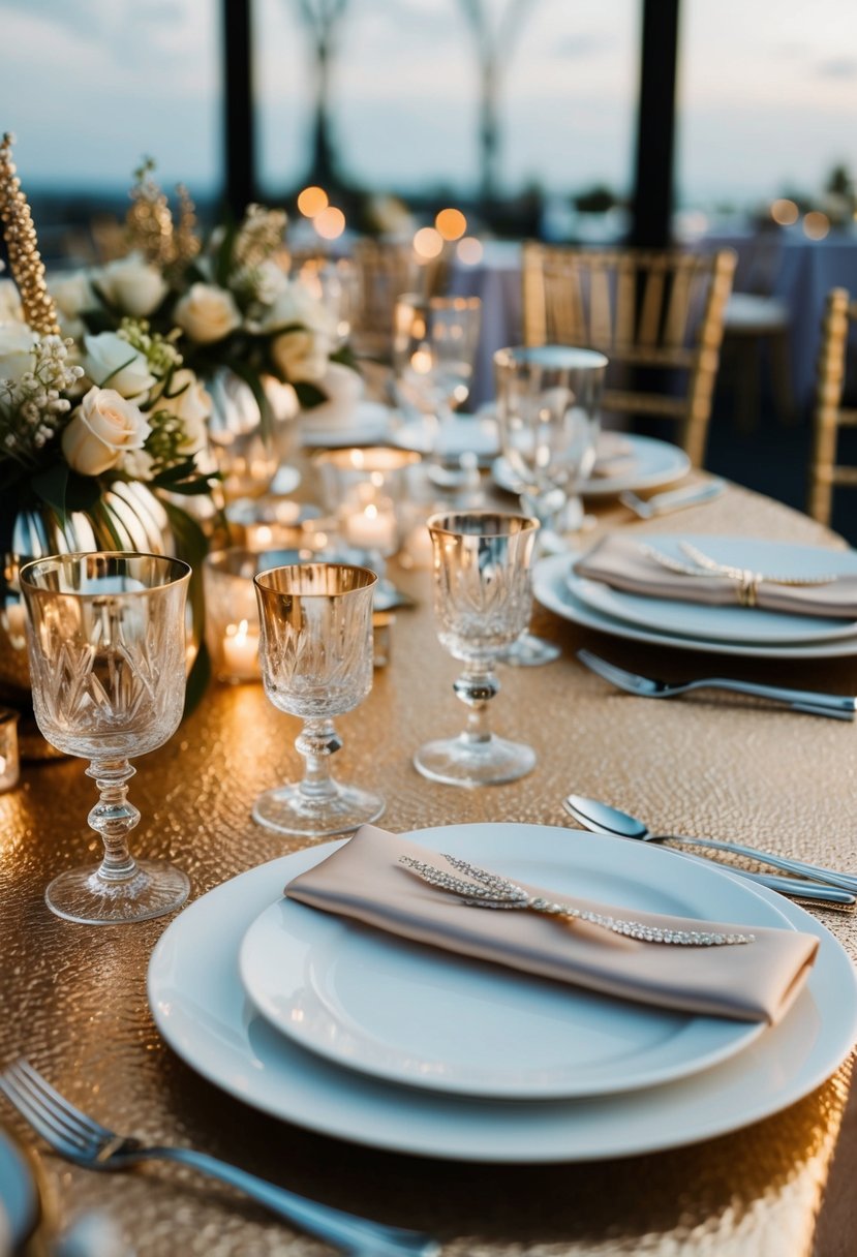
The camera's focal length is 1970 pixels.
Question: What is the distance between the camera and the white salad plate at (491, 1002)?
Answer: about 76 cm

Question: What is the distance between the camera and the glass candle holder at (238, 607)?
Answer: about 109 cm

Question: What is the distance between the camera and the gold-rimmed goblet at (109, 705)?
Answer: about 84 cm

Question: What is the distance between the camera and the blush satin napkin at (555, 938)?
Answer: about 77 cm

